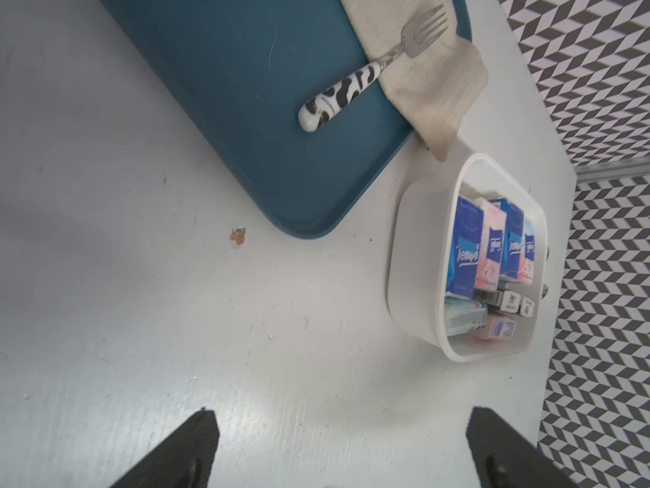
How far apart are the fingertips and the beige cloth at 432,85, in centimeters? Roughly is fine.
27 centimeters
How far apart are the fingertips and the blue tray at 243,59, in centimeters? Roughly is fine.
18 centimeters
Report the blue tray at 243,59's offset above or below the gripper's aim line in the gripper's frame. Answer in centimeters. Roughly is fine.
up by 11 centimeters
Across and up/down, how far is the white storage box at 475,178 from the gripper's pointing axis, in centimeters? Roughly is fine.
right by 14 centimeters, up by 3 centimeters
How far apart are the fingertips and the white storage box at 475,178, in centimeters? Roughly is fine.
25 centimeters
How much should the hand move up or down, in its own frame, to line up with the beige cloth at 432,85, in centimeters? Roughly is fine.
up by 11 centimeters
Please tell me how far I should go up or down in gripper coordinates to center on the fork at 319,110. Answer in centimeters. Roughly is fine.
up by 9 centimeters
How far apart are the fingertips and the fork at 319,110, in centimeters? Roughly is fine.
17 centimeters
